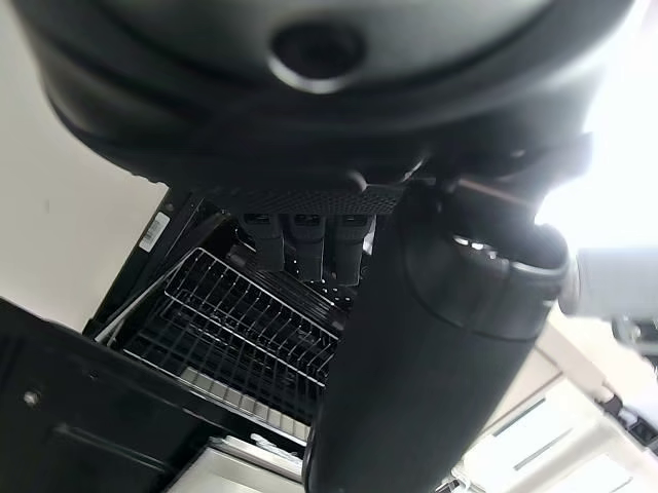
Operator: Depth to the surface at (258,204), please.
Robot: 8.8 cm
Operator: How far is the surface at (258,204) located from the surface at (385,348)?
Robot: 5.2 cm
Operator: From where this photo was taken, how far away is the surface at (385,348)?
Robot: 7.0 cm
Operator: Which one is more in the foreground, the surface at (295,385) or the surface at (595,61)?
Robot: the surface at (595,61)
